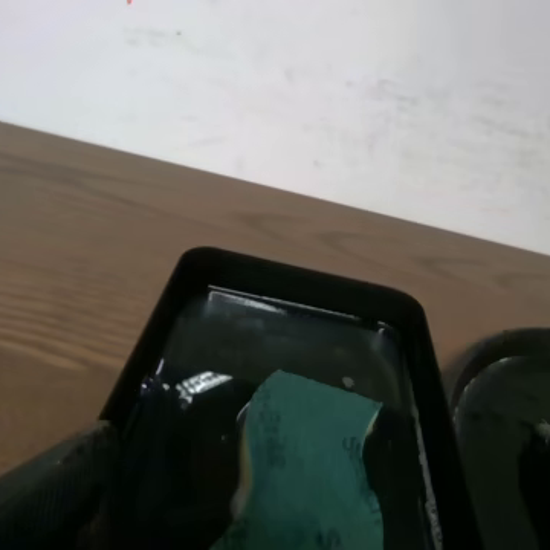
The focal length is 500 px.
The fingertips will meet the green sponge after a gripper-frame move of 1 cm left, 12 cm down and 9 cm forward.
